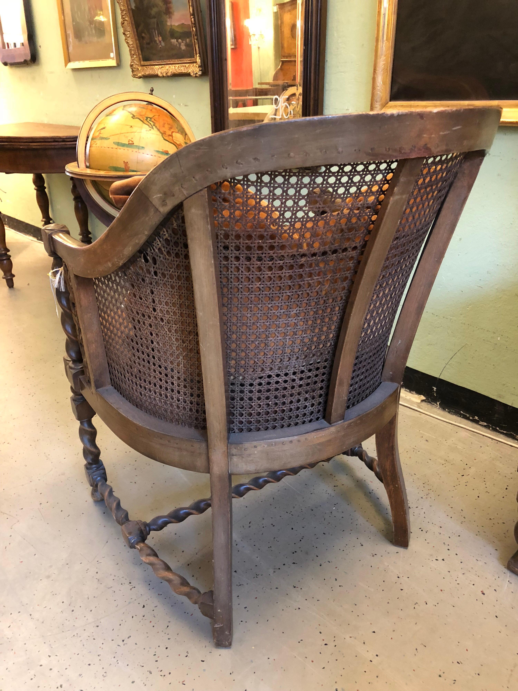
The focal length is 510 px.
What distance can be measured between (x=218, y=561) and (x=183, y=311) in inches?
21.7

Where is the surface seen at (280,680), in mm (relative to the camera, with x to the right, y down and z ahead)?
(47, 736, 1120)

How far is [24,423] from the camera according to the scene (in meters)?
2.09

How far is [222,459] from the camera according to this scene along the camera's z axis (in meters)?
1.01

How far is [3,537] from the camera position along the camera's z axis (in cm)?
153

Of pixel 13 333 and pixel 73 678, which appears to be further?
pixel 13 333

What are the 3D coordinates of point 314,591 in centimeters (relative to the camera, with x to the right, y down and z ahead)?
(15, 65, 134)

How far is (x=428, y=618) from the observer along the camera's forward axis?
127 cm

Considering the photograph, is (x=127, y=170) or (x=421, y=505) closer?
(x=421, y=505)

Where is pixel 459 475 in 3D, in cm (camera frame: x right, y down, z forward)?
(69, 45, 177)

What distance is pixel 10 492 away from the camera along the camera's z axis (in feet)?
5.62

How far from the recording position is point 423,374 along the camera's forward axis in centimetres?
219

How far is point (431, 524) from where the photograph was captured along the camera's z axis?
1562 millimetres

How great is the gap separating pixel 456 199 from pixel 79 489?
4.76 feet

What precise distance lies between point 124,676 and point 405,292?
5.29 feet

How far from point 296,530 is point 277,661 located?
0.42 metres

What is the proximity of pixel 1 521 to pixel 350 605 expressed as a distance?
1.08 meters

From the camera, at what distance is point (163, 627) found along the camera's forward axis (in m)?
1.25

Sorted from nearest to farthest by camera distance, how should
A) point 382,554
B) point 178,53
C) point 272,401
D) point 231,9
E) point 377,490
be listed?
1. point 272,401
2. point 382,554
3. point 377,490
4. point 231,9
5. point 178,53

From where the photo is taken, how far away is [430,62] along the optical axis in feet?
5.67

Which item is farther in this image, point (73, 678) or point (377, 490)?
point (377, 490)

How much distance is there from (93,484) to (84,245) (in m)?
0.85

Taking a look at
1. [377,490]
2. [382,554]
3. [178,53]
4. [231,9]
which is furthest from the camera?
[178,53]
